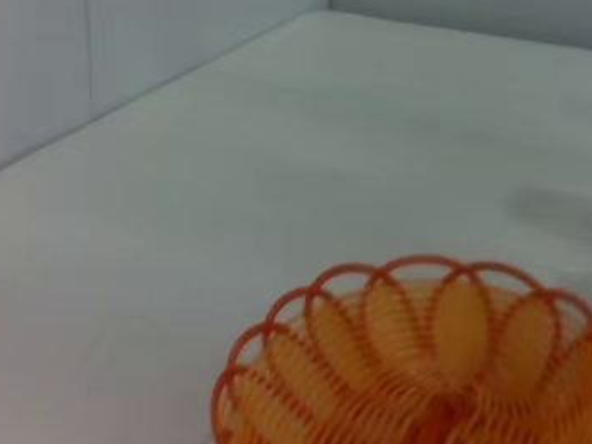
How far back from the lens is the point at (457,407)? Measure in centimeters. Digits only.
41.4
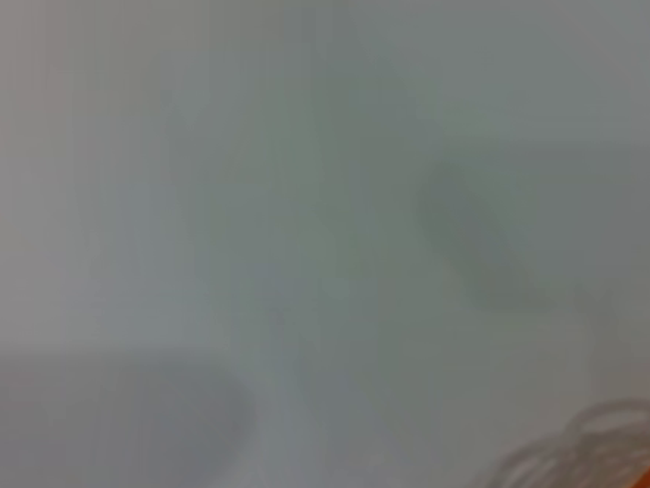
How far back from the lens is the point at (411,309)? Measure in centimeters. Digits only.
24.4
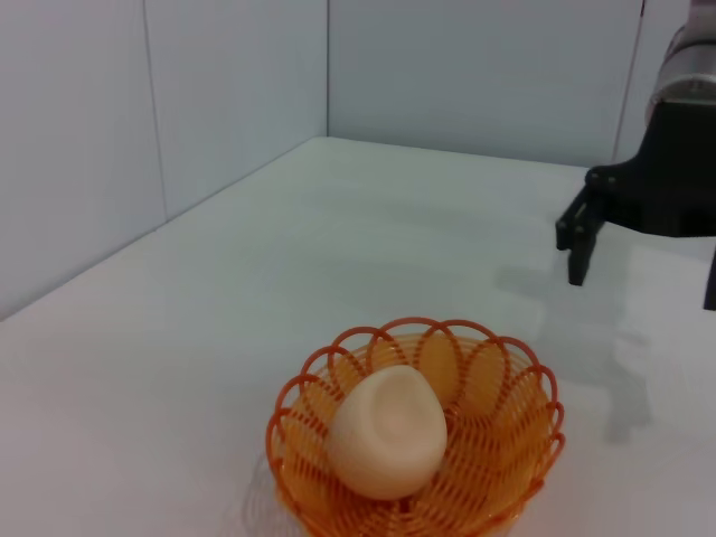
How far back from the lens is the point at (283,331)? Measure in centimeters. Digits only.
48.5
